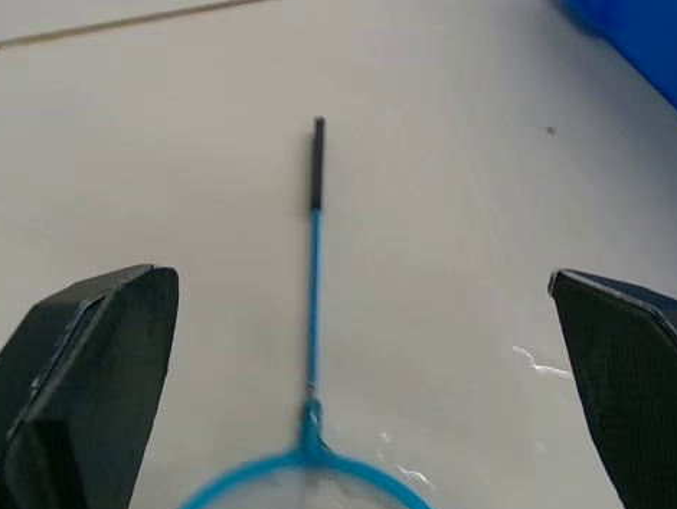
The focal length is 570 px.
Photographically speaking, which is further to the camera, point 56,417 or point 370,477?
point 370,477

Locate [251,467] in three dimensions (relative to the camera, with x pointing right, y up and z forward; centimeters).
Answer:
(-1.8, -4.4, 11.8)

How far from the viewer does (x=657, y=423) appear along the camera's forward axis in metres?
0.068

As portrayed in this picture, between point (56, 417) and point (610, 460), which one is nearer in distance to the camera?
point (56, 417)

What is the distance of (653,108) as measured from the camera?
21.2 centimetres

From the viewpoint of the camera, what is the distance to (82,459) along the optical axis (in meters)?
0.062

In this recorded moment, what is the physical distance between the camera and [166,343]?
0.311ft

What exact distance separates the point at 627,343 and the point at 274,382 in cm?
7.8

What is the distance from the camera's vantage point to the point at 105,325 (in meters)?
0.070

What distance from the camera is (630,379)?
0.244 feet

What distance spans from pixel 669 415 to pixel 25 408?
72 millimetres

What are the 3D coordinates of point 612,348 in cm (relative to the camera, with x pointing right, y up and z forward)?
(3.9, -1.3, 7.9)

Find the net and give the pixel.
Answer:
[310, 477]

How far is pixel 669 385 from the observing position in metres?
0.066

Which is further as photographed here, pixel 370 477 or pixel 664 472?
pixel 370 477

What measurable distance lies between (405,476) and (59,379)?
3.18 inches

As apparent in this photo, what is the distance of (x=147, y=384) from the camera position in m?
0.087
